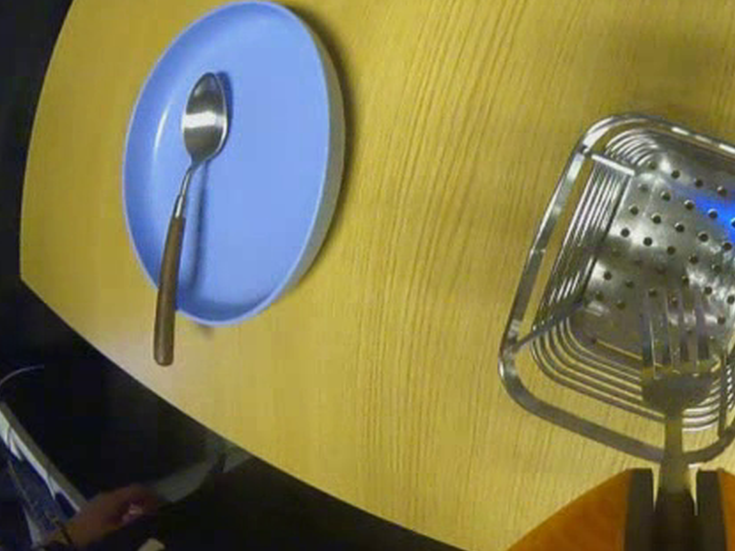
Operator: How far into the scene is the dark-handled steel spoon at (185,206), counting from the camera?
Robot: 40.9 centimeters
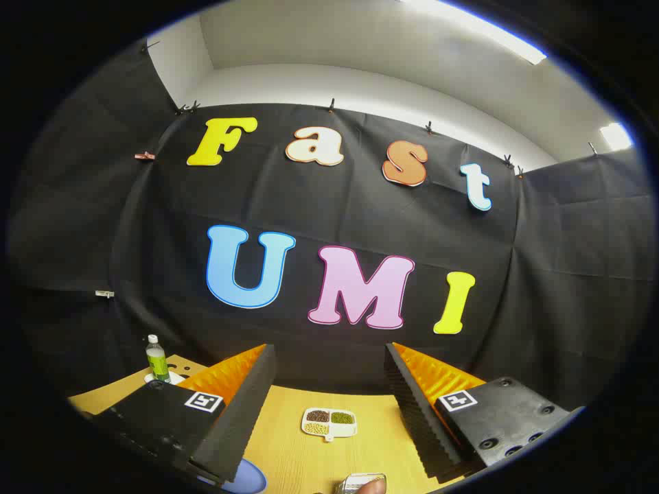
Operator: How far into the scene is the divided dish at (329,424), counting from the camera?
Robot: 43.5 centimeters
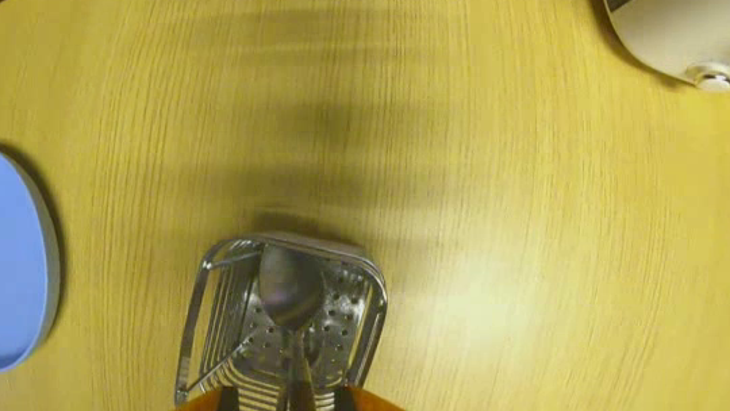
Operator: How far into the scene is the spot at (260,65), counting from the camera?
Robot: 27.2 centimeters
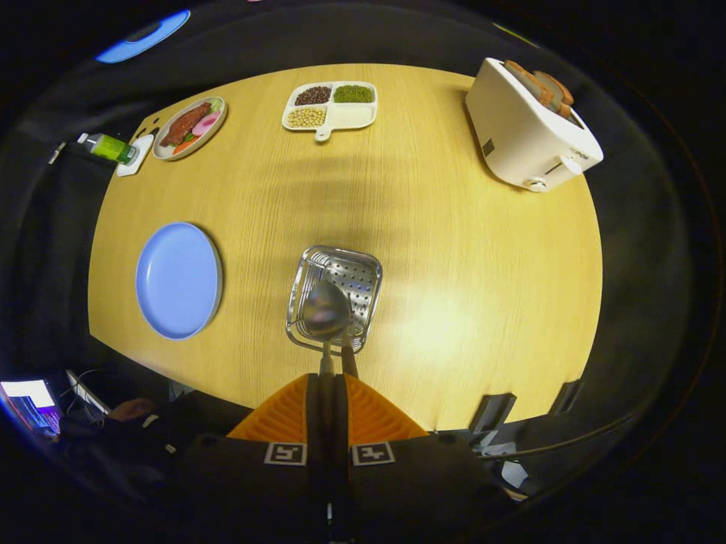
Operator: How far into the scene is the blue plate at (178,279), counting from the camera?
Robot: 33.0 centimeters
